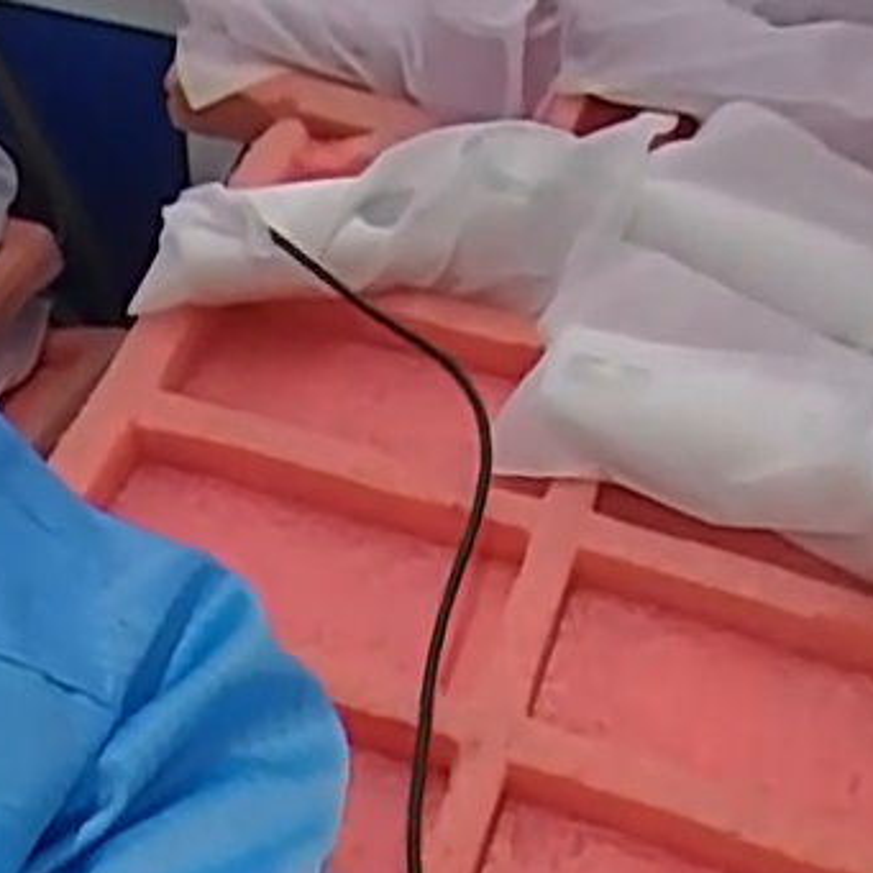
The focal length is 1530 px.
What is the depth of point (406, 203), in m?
0.522
